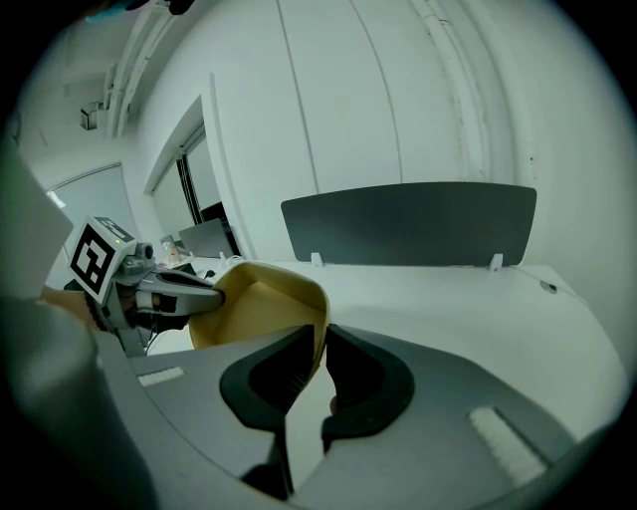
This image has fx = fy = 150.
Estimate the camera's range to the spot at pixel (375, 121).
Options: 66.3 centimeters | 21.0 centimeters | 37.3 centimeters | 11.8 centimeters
37.3 centimeters
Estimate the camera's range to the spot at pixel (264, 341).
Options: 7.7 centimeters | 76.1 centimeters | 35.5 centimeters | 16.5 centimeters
7.7 centimeters
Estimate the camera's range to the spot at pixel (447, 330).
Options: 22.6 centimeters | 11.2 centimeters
22.6 centimeters
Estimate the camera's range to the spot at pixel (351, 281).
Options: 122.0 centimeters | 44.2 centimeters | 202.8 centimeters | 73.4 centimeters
44.2 centimeters
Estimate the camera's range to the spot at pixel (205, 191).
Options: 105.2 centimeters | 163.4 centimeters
105.2 centimeters
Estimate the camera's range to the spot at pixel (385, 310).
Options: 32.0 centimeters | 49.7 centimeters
32.0 centimeters
